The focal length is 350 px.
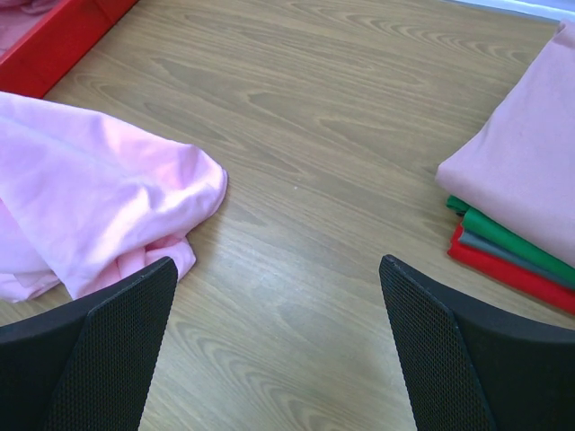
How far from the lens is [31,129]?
29.6 centimetres

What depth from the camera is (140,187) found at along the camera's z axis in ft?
1.11

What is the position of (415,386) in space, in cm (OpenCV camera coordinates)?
(3.9, 5.3, 11.0)

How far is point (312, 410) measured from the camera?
12.02 inches

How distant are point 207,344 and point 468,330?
0.31 m

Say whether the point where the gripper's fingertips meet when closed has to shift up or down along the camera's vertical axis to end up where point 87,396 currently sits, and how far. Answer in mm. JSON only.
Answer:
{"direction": "down", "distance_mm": 24}

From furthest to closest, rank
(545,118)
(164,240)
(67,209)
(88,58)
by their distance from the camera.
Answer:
(88,58), (164,240), (67,209), (545,118)

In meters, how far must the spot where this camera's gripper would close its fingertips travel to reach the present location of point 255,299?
0.22

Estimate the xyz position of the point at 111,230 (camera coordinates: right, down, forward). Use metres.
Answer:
(-0.162, 0.012, 0.318)

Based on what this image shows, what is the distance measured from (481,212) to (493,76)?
0.687ft

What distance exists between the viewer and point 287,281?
1.163 ft

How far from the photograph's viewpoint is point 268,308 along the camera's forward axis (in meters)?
0.35

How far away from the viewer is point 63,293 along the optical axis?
40.1 cm

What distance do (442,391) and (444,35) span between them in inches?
18.47

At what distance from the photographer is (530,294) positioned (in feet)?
0.99

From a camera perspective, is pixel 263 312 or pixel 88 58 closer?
pixel 263 312

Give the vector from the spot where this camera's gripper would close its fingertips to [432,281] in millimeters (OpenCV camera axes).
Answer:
(51, 1, -38)

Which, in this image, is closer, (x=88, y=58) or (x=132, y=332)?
(x=132, y=332)

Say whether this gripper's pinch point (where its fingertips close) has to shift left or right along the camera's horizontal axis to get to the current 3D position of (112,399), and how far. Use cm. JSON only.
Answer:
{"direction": "left", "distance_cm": 4.3}

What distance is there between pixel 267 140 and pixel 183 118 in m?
0.13

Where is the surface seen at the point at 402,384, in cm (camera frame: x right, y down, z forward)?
(9.7, 14.3, 29.9)

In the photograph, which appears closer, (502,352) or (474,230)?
(502,352)

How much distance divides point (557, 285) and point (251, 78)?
1.345 feet

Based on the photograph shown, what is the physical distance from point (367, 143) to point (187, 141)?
0.745ft

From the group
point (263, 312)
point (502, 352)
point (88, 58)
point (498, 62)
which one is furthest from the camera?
point (88, 58)

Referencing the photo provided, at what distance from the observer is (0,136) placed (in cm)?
27.7

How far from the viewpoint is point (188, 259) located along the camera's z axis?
373 millimetres
